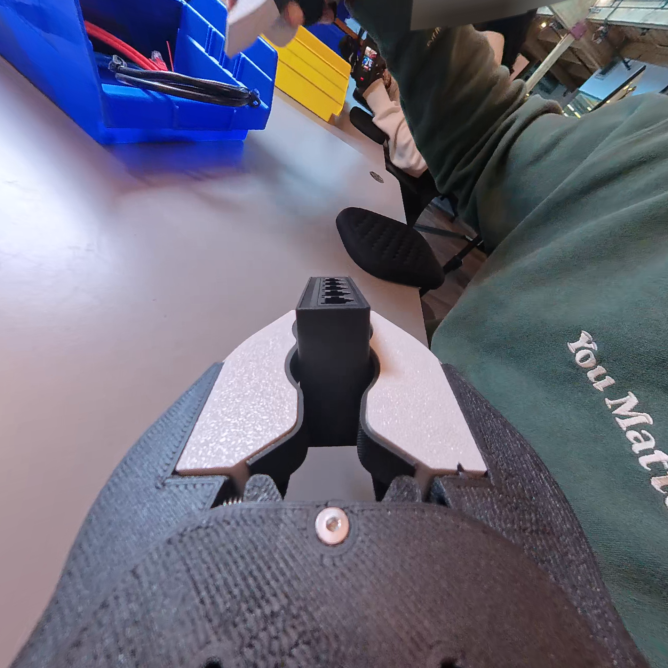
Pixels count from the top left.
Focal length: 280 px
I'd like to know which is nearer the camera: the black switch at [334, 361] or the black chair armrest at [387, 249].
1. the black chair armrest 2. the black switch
2
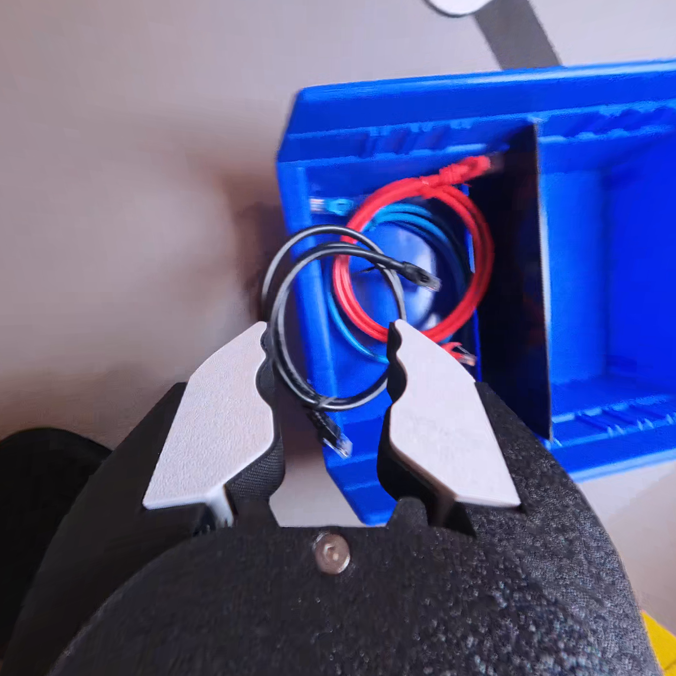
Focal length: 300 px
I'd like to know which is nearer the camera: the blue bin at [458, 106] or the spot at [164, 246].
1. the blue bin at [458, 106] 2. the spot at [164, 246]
1
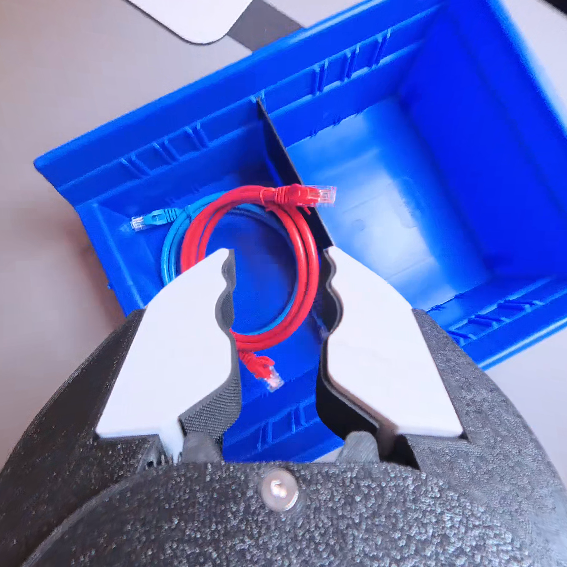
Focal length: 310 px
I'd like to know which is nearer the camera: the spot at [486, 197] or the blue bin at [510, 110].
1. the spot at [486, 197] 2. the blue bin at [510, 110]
2
